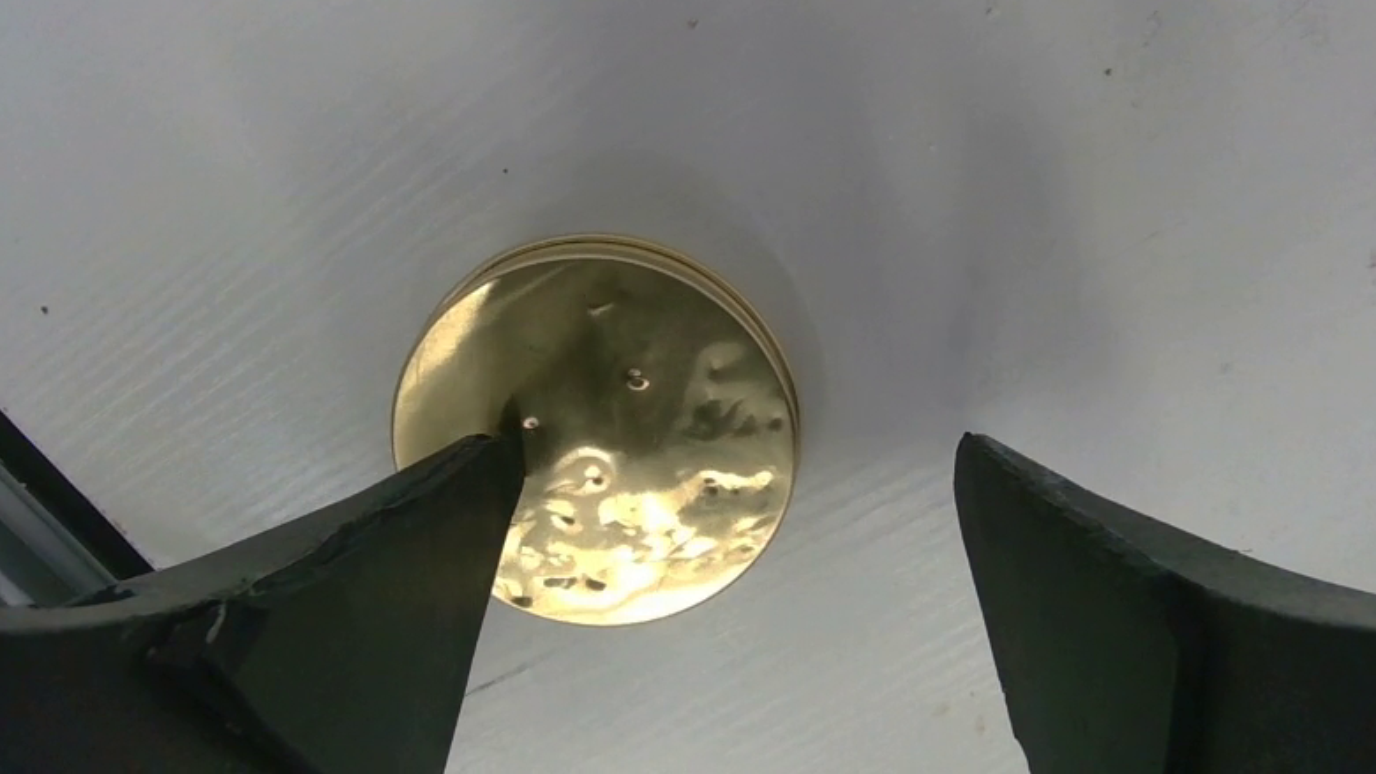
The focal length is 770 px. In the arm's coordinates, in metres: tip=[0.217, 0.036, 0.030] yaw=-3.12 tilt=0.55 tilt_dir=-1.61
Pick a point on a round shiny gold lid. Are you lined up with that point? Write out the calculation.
Round shiny gold lid: pixel (593, 341)
Spot straight below the gripper: (729, 441)
Error right in the picture: about -0.027 m
Error up in the picture: about 0.022 m
Picture right, in the arm's axes = (cos(yaw), sin(yaw)) = (cos(-3.12), sin(-3.12)) = (-1.000, -0.022)
Picture up, in the arm's axes = (-sin(yaw), cos(yaw)) = (0.022, -1.000)
Move = error right * picture right + error up * picture up = -0.027 * (-1.000, -0.022) + 0.022 * (0.022, -1.000) = (0.027, -0.021) m
Goal = tip + move = (0.217, 0.036) + (0.027, -0.021) = (0.244, 0.015) m
Length of the move = sqrt(0.027^2 + (-0.021)^2) = 0.034 m
Lined up (within 0.02 m)? 0.034 >= 0.02, so no
